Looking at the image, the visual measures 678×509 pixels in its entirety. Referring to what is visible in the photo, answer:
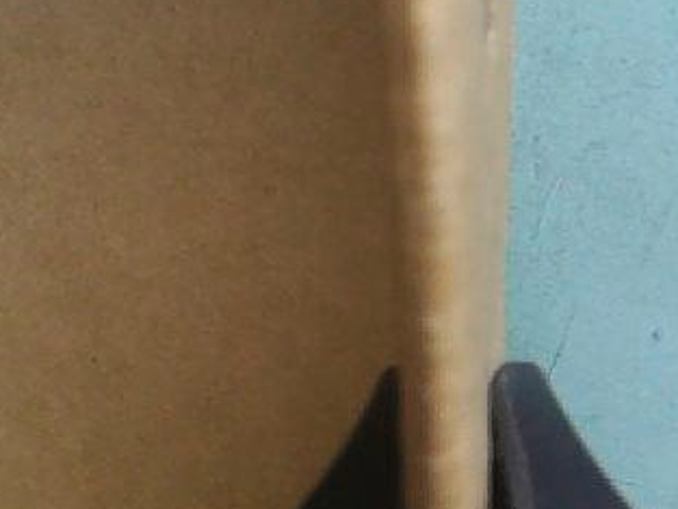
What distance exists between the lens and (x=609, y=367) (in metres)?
0.390

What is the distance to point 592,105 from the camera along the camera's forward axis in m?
0.407

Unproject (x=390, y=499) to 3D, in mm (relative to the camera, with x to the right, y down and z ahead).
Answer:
(4, 20, 92)

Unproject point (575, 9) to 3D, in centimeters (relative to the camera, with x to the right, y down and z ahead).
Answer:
(9.4, -9.8, 41.5)

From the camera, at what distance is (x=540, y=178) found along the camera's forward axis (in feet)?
1.327

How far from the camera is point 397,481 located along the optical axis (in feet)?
0.309

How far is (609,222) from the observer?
399 millimetres

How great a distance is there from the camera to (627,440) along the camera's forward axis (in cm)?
38.5

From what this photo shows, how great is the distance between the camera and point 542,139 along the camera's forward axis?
0.407 meters

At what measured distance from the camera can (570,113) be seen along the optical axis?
0.408m

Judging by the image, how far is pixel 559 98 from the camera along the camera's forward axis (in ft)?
1.343
